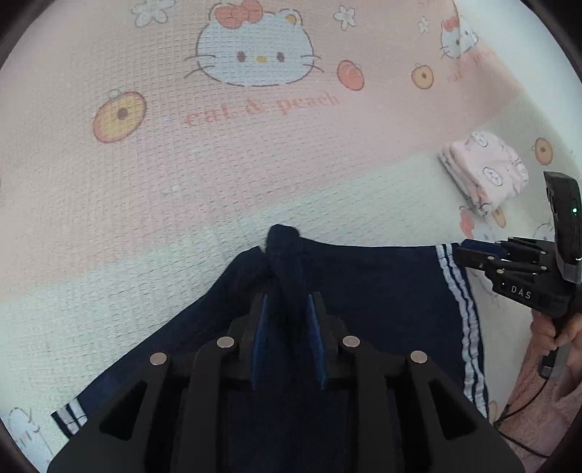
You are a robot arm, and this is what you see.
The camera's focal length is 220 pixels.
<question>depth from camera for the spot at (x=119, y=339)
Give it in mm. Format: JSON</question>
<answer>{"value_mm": 129}</answer>
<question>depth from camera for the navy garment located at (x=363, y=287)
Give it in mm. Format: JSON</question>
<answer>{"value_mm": 178}</answer>
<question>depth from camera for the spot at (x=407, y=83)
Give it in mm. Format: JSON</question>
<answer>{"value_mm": 334}</answer>
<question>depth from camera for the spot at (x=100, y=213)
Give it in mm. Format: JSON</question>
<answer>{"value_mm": 165}</answer>
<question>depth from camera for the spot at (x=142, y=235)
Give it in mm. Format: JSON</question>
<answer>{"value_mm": 170}</answer>
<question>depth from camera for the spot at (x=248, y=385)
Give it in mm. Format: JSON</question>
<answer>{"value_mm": 63}</answer>
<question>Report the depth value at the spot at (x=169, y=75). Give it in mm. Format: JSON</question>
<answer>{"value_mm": 177}</answer>
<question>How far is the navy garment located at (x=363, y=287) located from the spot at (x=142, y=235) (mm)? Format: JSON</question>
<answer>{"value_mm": 199}</answer>
